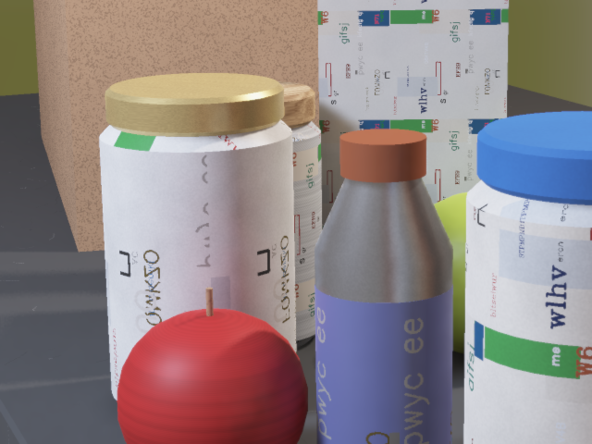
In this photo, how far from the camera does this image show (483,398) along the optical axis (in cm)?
43.5

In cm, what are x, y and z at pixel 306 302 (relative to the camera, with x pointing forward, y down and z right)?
(69.7, 3.7, 0.5)

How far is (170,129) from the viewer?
57.8 centimetres

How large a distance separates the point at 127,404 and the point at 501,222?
176 mm

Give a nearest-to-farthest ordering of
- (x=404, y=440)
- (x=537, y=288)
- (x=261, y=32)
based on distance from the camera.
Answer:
(x=537, y=288) → (x=404, y=440) → (x=261, y=32)

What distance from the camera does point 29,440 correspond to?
600 millimetres

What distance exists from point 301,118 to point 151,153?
117 mm

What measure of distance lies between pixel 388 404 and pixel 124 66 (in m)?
0.400

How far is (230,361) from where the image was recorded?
521mm

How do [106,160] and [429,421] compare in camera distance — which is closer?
[429,421]

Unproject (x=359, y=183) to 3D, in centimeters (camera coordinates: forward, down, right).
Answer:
(51.3, -1.3, 2.2)

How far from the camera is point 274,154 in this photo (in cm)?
59.4

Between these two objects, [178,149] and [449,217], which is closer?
[178,149]

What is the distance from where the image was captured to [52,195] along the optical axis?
1030 mm

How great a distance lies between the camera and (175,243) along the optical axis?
586 mm

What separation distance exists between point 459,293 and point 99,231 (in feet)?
0.973

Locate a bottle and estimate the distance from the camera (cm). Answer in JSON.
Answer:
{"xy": [384, 300], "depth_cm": 50.8}

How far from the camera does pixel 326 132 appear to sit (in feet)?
2.371
